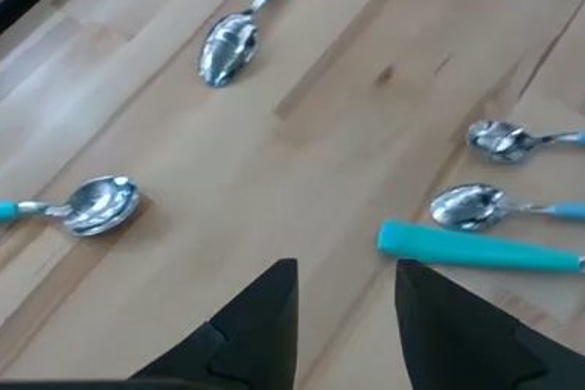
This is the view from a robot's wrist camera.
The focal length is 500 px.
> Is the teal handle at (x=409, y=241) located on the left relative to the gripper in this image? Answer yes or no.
No.
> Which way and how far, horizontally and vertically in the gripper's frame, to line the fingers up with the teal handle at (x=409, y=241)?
Right 2.0in, then down 2.7in.
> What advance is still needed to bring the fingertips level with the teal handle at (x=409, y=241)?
6.3in.
